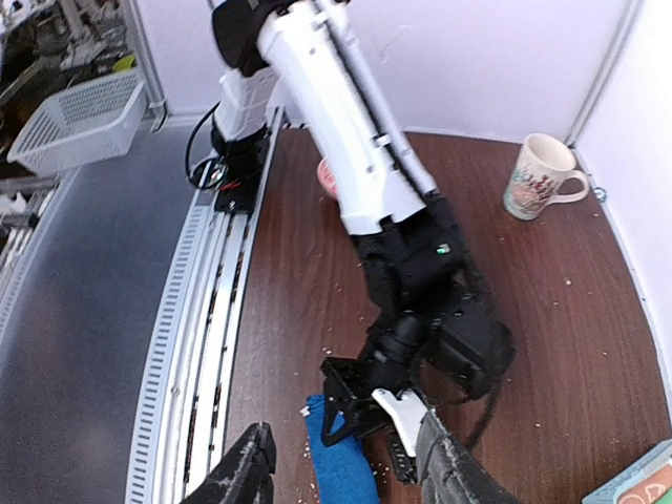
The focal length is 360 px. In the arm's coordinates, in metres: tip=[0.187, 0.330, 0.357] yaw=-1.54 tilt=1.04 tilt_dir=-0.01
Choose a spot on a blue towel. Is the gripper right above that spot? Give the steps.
Blue towel: pixel (343, 475)
Spot straight below the gripper: (329, 463)
Error right in the image ≈ 0.015 m
Error up in the image ≈ -0.012 m
Image right, in the arm's axes = (cos(yaw), sin(yaw)) = (cos(-1.54), sin(-1.54)) = (0.031, -1.000)
Image up, in the arm's axes = (-sin(yaw), cos(yaw)) = (1.000, 0.031)
Move = error right × image right + error up × image up = 0.015 × (0.031, -1.000) + (-0.012) × (1.000, 0.031) = (-0.012, -0.015) m
New position = tip + move = (0.187, 0.330) + (-0.012, -0.015) = (0.175, 0.315) m
Distance to move = √((-0.012)² + (-0.015)²) = 0.019 m
Lined up (within 0.02 m)? 0.019 < 0.02, so yes
